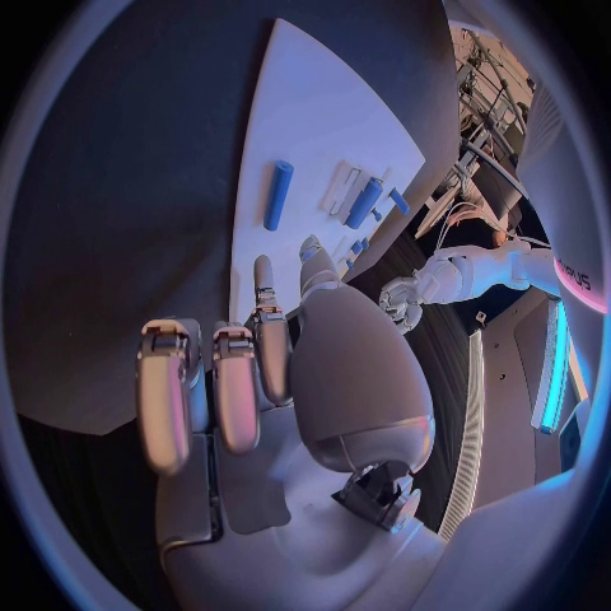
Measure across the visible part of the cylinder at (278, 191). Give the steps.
Actual span ~ 5.0 cm
Edge pixels: (270, 231), (285, 162)
Span in pixels = sqrt((285 - 270)**2 + (231 - 162)**2) = 71 px
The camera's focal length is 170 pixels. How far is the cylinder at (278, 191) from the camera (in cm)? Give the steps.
Distance = focal length * actual span / span in pixels = 170 * 5.0 / 71 = 12.0 cm
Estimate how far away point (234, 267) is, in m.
0.175
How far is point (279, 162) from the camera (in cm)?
11.0
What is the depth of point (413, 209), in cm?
50.6
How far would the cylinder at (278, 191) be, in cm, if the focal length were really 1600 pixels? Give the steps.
Distance = focal length * actual span / span in pixels = 1600 * 5.0 / 71 = 112.7 cm
